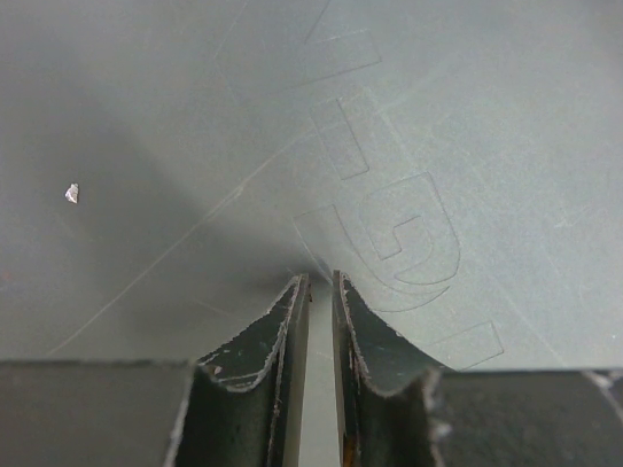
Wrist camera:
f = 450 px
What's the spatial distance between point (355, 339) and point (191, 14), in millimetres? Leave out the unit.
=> 109
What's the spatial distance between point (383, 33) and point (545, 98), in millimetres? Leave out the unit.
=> 64
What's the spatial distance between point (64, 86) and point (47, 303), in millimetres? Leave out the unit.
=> 70
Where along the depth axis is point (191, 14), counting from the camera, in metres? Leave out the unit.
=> 0.136
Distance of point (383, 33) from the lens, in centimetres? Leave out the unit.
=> 14.5
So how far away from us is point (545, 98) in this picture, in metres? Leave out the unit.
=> 0.158
